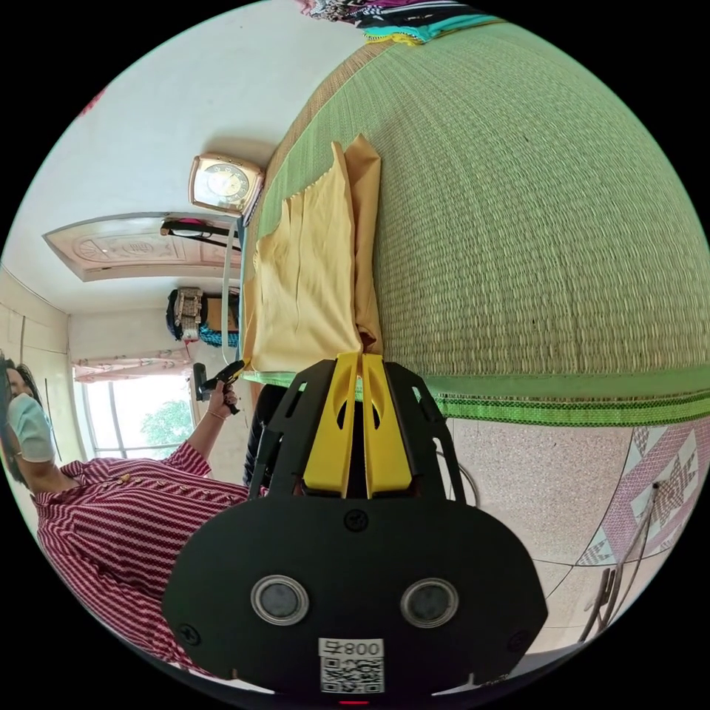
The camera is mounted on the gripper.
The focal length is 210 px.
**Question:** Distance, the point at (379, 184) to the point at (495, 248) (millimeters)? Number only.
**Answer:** 193

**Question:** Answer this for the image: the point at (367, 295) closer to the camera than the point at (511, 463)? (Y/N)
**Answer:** Y.

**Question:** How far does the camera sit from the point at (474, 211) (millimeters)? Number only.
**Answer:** 139

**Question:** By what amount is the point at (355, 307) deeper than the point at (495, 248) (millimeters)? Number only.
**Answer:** 97

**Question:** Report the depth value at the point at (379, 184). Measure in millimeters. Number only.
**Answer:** 221

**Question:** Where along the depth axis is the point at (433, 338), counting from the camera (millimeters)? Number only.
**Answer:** 192

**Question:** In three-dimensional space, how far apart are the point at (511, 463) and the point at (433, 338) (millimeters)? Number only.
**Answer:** 825

